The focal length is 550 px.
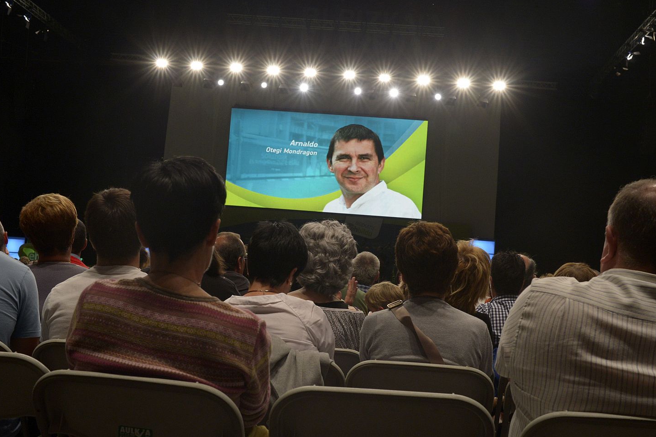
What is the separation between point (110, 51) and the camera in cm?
918

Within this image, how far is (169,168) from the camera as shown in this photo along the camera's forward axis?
120 cm

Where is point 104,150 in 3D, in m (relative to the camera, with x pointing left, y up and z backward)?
(3.83, 1.16, -9.53)

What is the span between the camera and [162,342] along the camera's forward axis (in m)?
1.11

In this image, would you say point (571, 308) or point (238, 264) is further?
point (238, 264)

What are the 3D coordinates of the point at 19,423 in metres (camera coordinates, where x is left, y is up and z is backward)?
(1.08, -0.72, -1.94)

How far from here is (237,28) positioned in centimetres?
856

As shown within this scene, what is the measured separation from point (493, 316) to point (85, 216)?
2.10m

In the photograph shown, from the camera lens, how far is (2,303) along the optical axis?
1925 mm

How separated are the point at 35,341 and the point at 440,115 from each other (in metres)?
7.77

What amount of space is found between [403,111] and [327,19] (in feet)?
6.38

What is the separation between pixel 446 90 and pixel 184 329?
8.33 m

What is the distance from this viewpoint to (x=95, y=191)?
9338 millimetres

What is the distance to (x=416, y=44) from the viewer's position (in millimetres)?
8344

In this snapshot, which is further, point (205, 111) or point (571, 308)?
point (205, 111)

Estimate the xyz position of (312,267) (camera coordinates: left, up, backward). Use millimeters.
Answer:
(69, -213, -2399)

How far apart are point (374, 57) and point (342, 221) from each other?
260 centimetres

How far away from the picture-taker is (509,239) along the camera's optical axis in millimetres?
9220

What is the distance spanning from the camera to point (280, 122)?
8.80 m

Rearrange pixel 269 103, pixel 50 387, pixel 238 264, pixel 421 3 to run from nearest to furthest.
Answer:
pixel 50 387, pixel 238 264, pixel 421 3, pixel 269 103

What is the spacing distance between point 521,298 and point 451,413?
351 millimetres

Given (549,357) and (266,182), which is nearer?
(549,357)

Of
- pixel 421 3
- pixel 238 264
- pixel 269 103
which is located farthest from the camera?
pixel 269 103
